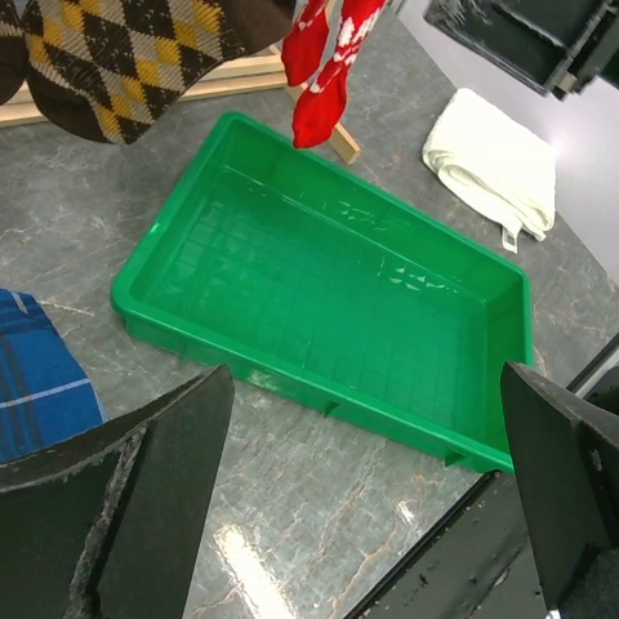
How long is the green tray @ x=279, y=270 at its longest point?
Estimated 365 millimetres.
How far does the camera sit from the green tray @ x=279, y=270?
The green tray @ x=279, y=270 sits about 487 millimetres away.
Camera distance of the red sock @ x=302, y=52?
332 millimetres or so.
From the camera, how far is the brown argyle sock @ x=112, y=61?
It's about 258 millimetres away.
